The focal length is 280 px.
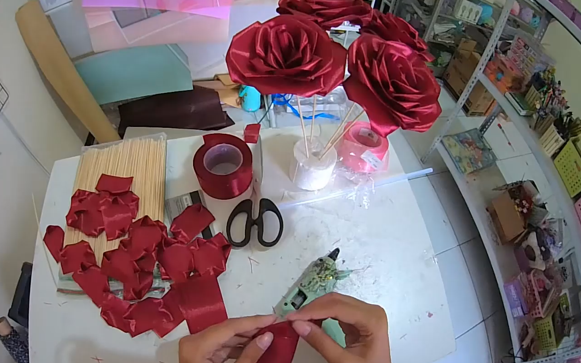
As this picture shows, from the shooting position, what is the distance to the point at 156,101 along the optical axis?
1272mm

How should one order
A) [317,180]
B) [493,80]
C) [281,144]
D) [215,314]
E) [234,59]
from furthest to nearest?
[493,80], [281,144], [317,180], [215,314], [234,59]

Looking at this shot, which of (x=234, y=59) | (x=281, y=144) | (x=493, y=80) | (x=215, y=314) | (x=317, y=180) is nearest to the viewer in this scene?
(x=234, y=59)

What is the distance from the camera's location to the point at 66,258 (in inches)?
10.45

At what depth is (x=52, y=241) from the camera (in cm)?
29.2

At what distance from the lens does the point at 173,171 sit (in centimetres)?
38.9

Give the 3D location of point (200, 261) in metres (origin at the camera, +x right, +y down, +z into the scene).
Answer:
(-0.105, 0.094, 0.310)

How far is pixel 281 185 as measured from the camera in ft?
1.296

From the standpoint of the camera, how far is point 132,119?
1239 mm

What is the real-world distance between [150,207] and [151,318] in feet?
0.483

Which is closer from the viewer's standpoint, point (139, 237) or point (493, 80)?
point (139, 237)

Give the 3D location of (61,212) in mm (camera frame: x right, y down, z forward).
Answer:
(-340, 42, 315)

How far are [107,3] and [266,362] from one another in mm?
1110

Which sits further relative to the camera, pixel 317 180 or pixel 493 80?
pixel 493 80

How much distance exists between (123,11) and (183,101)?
23.99 inches

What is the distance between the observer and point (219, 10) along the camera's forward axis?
842 mm

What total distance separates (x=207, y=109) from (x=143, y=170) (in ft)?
3.382

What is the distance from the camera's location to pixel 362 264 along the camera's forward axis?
34.6 centimetres

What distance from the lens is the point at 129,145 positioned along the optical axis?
0.380 metres

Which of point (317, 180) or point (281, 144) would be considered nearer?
point (317, 180)

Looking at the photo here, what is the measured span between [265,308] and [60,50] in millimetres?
1171

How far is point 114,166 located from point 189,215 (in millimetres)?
145

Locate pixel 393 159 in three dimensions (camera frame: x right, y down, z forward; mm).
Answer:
(171, -38, 441)
